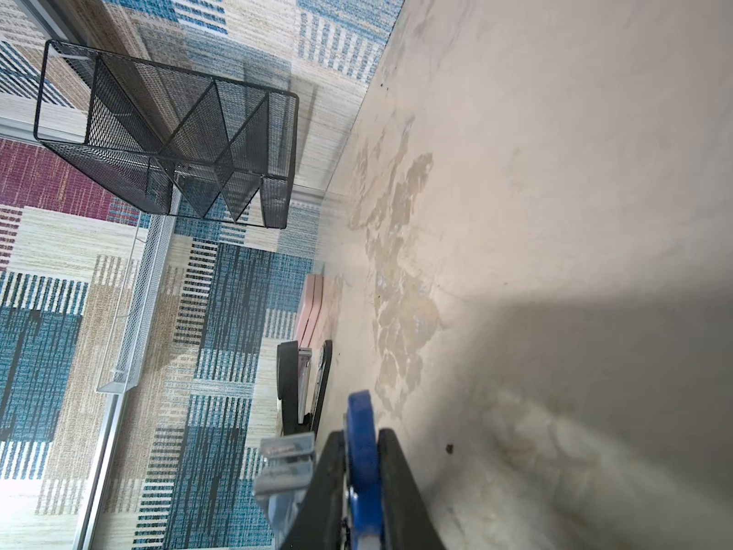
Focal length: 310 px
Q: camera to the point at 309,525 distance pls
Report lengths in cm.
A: 6.0 cm
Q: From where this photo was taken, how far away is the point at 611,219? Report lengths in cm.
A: 7.3 cm
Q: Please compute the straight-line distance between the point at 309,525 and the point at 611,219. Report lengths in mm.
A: 90 mm
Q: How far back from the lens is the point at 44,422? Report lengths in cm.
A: 65.7 cm
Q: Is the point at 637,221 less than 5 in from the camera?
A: yes
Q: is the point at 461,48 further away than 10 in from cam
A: no
